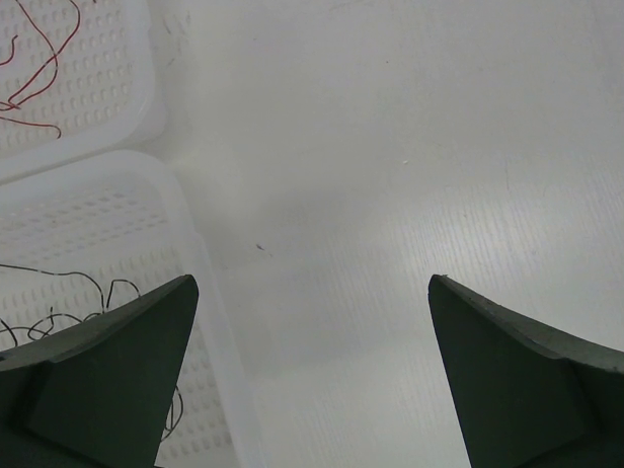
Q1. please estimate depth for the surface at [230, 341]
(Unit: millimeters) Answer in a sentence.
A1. The depth is 221 millimetres.

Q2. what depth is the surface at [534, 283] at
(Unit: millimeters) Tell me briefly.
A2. Close to 302 millimetres.

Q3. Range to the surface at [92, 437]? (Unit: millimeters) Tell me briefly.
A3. About 82 millimetres.

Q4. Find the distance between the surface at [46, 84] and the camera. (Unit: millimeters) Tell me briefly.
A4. About 349 millimetres.

